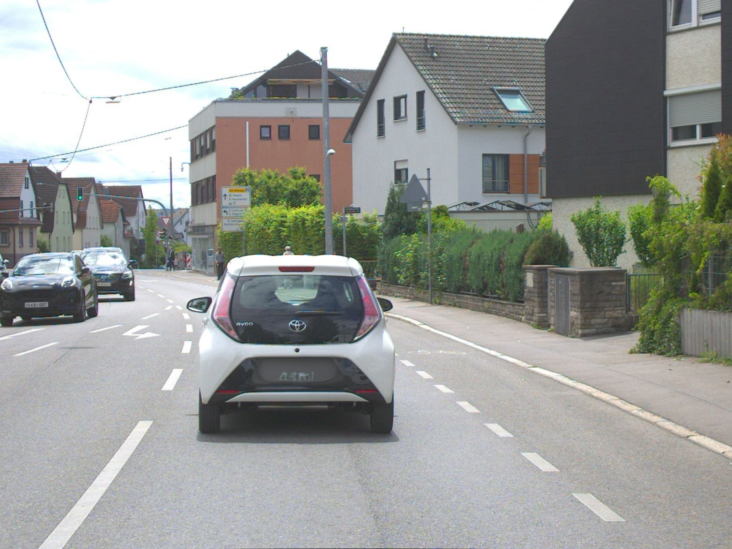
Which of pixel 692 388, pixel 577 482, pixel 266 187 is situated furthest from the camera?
pixel 266 187

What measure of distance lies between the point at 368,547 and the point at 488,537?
2.39ft

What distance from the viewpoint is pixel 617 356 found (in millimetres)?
21561

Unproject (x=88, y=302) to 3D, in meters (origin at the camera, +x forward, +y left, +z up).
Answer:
(33.39, 5.93, -0.60)

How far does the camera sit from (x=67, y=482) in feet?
33.2

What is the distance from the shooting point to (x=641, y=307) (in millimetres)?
26902

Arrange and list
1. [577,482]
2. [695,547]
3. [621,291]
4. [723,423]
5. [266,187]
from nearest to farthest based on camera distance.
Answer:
[695,547] → [577,482] → [723,423] → [621,291] → [266,187]

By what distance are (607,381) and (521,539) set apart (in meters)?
9.79

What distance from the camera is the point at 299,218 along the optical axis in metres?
68.5

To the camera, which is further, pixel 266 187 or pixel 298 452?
pixel 266 187

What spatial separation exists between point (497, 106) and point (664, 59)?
26.6 meters

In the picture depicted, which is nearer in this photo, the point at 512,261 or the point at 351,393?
the point at 351,393

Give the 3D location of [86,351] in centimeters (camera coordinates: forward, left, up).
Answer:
(2276, 407, -112)

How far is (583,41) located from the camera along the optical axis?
42.0 meters

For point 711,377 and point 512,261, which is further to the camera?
point 512,261

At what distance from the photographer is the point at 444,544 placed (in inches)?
321

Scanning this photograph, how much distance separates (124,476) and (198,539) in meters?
2.34

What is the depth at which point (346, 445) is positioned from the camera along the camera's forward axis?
12220 mm

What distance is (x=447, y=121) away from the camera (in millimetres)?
66457

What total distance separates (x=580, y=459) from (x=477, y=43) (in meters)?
59.8

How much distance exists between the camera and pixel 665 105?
38849 mm

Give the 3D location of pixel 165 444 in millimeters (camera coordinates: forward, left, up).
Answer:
(12126, 1549, -1304)

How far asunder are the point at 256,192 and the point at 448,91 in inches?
629
